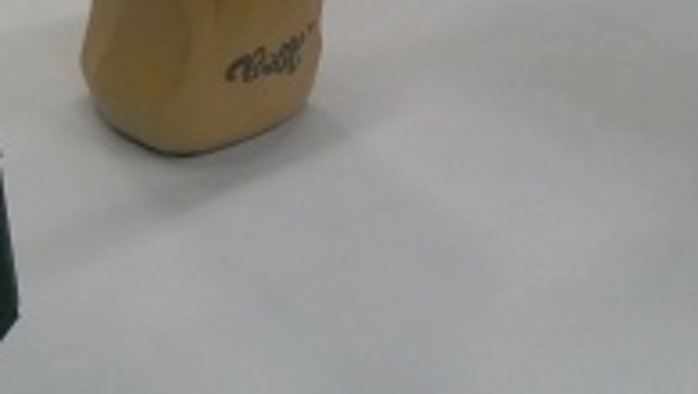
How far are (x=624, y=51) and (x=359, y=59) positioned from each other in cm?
13.8

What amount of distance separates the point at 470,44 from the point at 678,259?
0.485ft

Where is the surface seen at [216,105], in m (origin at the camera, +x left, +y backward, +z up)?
(0.043, -0.247, 0.029)

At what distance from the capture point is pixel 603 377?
0.211 metres

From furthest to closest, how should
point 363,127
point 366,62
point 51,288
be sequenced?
point 366,62 → point 363,127 → point 51,288

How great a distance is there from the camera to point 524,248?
24.9 cm

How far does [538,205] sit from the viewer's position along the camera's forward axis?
0.269 m

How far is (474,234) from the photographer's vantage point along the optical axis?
250 mm

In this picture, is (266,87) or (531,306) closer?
(531,306)

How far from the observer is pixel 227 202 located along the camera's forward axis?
0.800ft

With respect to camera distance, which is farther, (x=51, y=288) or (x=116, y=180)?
(x=116, y=180)

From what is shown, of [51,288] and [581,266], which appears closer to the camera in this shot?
[51,288]

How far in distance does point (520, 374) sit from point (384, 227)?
6.3 cm

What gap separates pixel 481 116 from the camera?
1.017 ft

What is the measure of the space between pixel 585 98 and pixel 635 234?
0.091 m

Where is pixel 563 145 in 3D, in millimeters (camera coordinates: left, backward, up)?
(-82, -303, 20)

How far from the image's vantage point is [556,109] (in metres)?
0.325

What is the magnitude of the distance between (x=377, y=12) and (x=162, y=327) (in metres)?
0.221

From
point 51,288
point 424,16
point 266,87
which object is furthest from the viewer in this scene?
point 424,16

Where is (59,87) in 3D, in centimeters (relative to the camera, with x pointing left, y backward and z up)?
(10.7, -28.0, 4.0)

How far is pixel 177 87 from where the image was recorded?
239 mm

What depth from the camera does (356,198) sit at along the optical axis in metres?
0.255

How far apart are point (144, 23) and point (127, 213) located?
0.190ft
